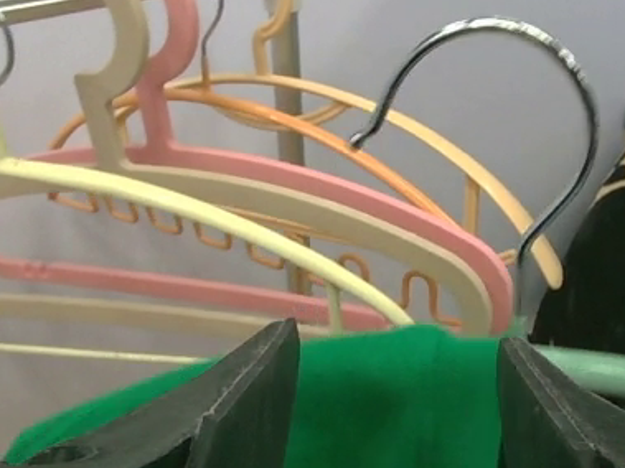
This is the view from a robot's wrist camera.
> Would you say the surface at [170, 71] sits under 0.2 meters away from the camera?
No.
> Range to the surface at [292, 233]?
36.5 centimeters.
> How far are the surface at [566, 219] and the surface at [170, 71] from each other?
64.5 centimeters.
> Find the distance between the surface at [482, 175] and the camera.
38.0 centimeters.
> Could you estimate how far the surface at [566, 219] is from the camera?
85.1 centimeters.
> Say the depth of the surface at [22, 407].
66.5 centimeters.
